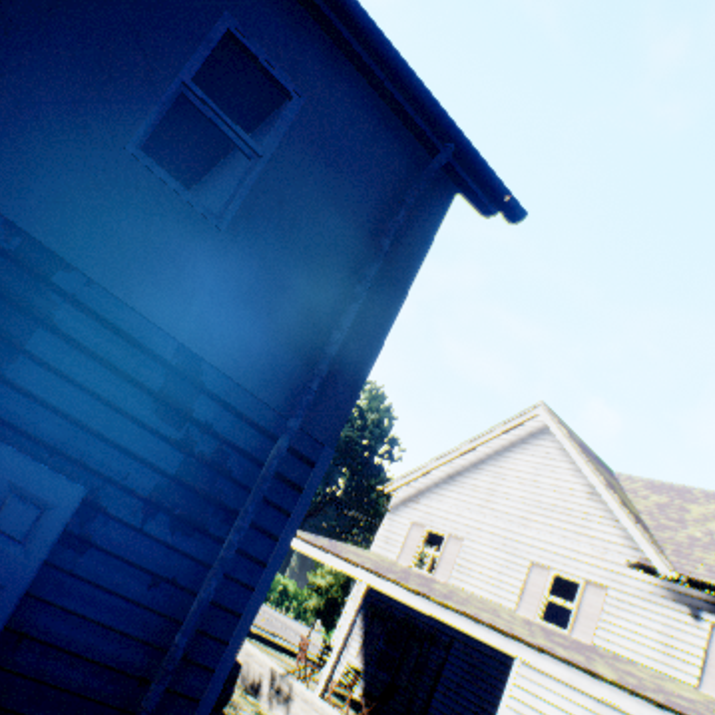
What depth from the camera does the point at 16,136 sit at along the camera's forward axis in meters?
4.11

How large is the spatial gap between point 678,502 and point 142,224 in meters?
22.7

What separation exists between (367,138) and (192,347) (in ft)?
9.20

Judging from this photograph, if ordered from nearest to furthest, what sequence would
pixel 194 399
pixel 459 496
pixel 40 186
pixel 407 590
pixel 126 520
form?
pixel 40 186 → pixel 126 520 → pixel 194 399 → pixel 407 590 → pixel 459 496

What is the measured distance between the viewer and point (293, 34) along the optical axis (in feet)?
18.4

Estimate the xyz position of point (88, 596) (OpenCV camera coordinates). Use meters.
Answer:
(-2.00, 1.74, 4.63)

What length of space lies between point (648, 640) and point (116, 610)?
16805mm

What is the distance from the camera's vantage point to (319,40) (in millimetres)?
5808

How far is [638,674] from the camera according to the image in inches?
609

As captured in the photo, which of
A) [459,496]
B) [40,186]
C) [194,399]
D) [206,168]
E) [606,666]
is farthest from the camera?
[459,496]

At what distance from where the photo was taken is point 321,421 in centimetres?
600

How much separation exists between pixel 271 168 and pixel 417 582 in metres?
15.6

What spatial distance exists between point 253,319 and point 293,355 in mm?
534

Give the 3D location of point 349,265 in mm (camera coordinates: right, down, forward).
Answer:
(-106, -912, 6157)

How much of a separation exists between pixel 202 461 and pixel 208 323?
1.13m

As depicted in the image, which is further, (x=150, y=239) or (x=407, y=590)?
(x=407, y=590)

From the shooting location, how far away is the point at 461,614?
615 inches

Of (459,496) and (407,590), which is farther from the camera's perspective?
(459,496)

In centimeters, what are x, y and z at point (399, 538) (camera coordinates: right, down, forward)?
(139, 663, 2467)

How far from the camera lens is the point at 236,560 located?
546 cm

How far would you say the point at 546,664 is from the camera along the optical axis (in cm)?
1391

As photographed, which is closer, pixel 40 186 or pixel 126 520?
pixel 40 186

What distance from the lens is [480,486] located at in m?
23.6
